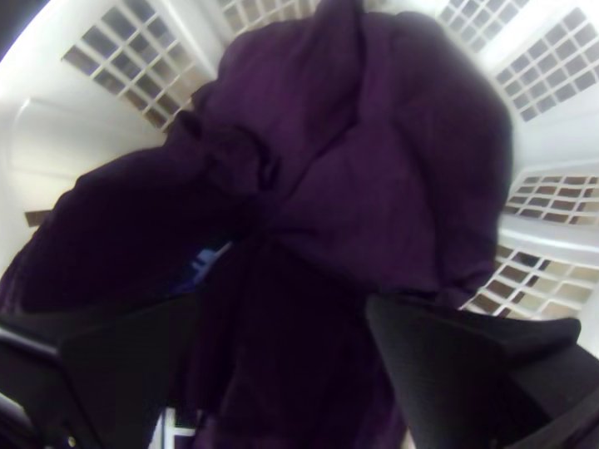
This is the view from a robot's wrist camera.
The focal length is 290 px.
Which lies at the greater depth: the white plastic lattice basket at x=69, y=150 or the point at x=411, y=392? the white plastic lattice basket at x=69, y=150
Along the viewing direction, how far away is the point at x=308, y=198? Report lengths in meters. 0.249 meters
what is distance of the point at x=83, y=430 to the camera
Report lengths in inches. 1.4 inches
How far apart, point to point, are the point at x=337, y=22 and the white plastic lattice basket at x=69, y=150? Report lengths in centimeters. 28.3 centimeters
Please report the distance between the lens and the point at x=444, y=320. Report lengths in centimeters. 6.3 centimeters
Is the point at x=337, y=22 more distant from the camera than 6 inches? yes
